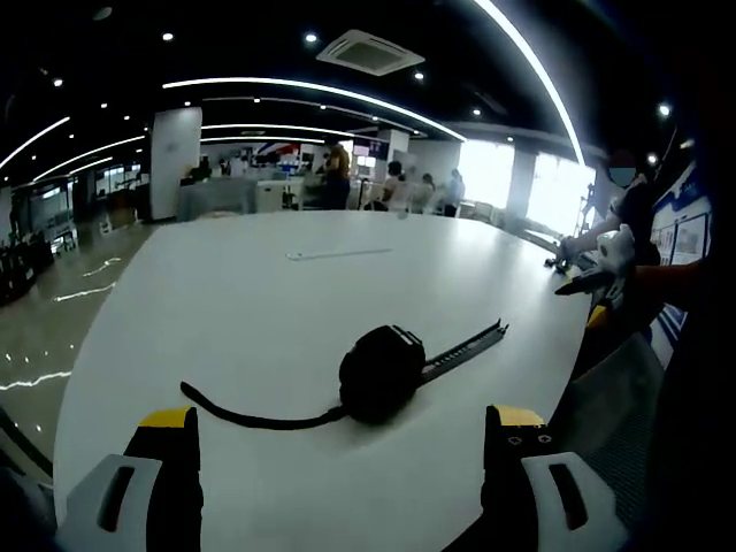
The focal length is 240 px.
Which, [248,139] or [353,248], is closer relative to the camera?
[353,248]

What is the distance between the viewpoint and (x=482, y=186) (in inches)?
180.60

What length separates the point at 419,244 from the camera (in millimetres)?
828

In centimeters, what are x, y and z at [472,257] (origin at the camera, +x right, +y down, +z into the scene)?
(42.5, -12.0, 80.1)

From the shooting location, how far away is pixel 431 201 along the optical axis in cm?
375.8

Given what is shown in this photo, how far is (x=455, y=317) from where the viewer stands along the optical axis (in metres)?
0.419

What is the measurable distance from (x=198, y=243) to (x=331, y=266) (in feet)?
1.408

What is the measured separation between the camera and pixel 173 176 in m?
3.610

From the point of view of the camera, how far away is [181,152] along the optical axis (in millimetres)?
3488

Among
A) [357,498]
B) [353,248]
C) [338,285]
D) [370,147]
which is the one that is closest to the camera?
[357,498]

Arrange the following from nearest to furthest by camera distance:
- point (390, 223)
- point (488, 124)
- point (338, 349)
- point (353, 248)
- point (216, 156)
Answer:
1. point (338, 349)
2. point (353, 248)
3. point (390, 223)
4. point (488, 124)
5. point (216, 156)

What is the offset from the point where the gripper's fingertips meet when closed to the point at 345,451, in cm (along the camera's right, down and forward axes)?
(-1.1, 8.9, 7.4)

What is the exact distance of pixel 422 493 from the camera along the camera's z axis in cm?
15.1

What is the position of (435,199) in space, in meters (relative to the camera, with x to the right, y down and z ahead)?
(1.391, -1.552, 3.812)

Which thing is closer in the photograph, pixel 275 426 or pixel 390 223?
pixel 275 426

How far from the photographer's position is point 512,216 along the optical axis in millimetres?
4060

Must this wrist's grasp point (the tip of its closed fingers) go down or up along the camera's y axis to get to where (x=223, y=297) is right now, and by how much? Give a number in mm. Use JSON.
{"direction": "up", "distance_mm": 46}

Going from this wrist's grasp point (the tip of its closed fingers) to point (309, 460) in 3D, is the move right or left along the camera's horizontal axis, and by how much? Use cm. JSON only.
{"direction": "left", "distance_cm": 4.2}

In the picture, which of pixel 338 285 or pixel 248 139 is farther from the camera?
pixel 248 139

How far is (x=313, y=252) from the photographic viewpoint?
2.054 feet

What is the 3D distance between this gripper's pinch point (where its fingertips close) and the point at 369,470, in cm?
11.7

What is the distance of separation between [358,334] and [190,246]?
22.55 inches

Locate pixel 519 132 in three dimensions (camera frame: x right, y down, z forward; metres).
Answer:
(3.443, -3.278, 3.398)

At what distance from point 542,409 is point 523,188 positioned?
520.6cm

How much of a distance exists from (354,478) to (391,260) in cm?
54.9

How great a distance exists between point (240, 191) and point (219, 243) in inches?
23.97

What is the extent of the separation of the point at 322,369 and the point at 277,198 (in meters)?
3.145
